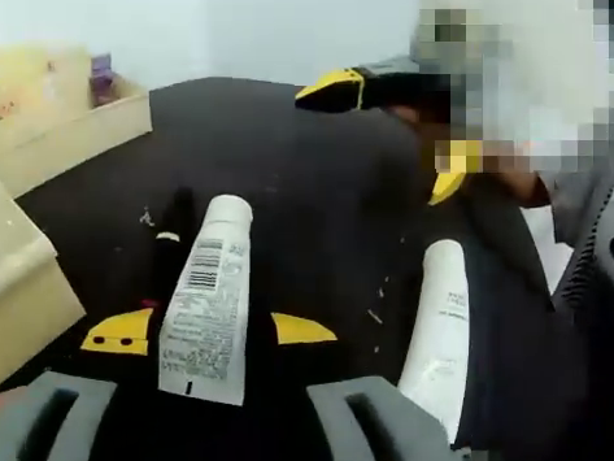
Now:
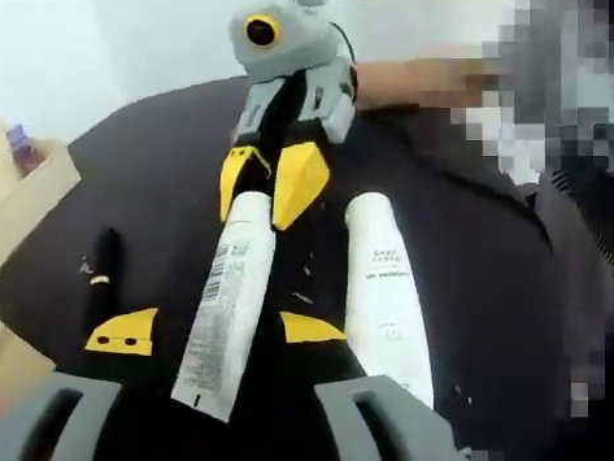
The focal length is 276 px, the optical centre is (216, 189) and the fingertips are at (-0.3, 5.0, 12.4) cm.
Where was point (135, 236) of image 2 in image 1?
[203, 204]
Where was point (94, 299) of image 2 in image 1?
[156, 253]
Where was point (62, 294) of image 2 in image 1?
[110, 239]
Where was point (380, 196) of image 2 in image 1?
[459, 247]
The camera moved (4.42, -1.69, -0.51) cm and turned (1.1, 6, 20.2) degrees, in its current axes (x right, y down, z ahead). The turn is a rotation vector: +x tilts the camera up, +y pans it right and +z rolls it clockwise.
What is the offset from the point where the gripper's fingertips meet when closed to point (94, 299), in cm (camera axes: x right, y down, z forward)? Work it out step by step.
In image 1: (156, 253)
Lens distortion: too large to triangulate
Estimated depth ≈ 15.3 cm
Right of the camera ≈ -7.8 cm
Down from the camera ≈ 6.9 cm
From the fingertips = (right, down, depth) - fingertips = (-7.8, 6.9, 15.3) - (-0.3, 5.0, 12.4) = (-7.5, 1.9, 2.9) cm
If I closed now, would that point be between the fingertips? no
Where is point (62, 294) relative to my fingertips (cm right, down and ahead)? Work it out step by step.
In image 1: (110, 239)
Lens distortion: too large to triangulate
Estimated depth ≈ 17.5 cm
Right of the camera ≈ -11.7 cm
Down from the camera ≈ 7.9 cm
From the fingertips = (right, down, depth) - fingertips = (-11.7, 7.9, 17.5) - (-0.3, 5.0, 12.4) = (-11.4, 2.9, 5.1) cm
If I closed now, would that point be between the fingertips? no
